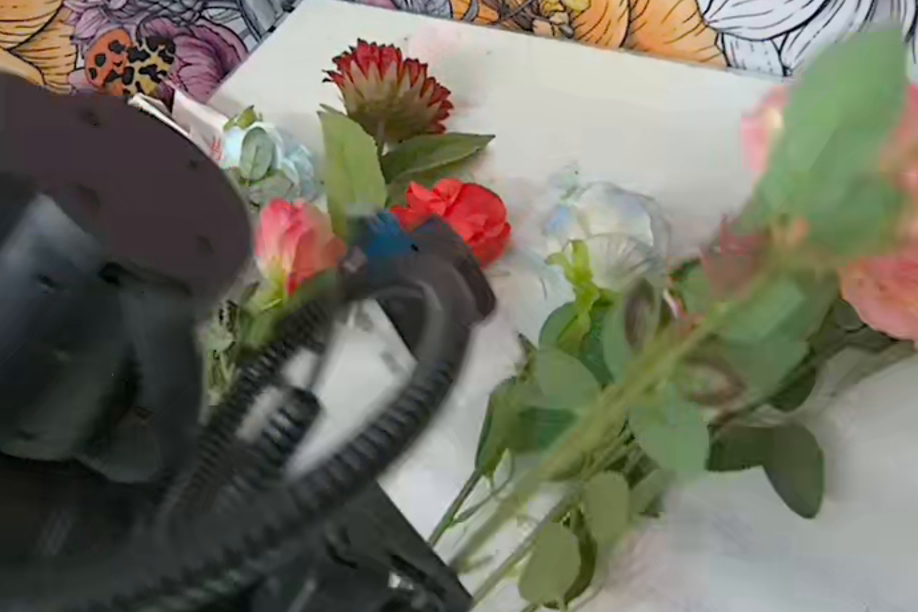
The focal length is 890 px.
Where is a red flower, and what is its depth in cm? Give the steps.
Location: (392, 90)
Endpoints: (348, 51), (431, 134)
Apparent size = √((431 − 348)² + (134 − 51)²) = 117 px
Real size ≈ 8.3 cm
Distance from the camera = focal length × real size / apparent size = 890 × 8.3 / 117 = 63.1 cm
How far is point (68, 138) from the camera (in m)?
0.196
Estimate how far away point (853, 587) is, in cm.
40.3
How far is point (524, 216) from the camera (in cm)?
62.0
